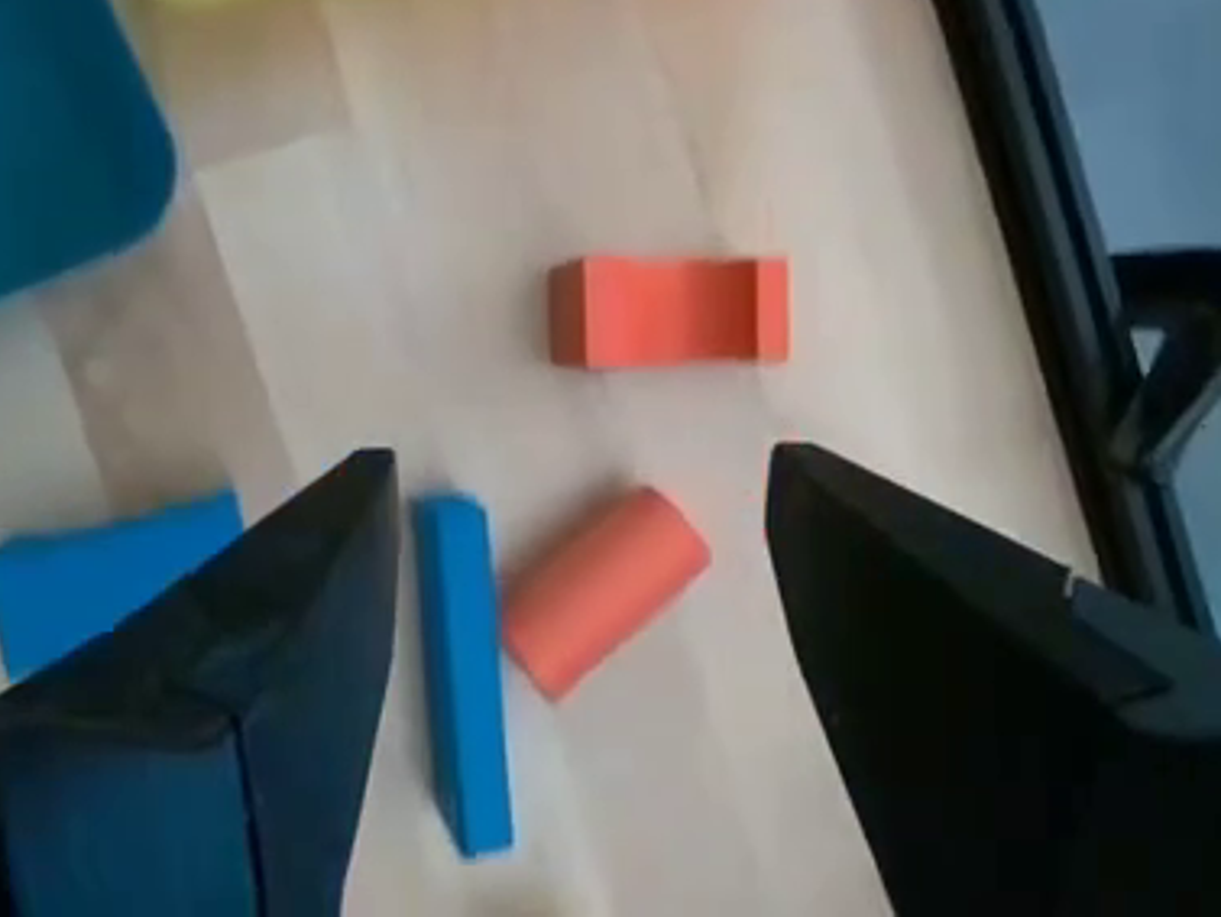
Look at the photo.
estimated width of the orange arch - 3cm
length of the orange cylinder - 6cm
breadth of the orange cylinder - 3cm
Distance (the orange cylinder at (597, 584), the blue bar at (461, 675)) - 4cm
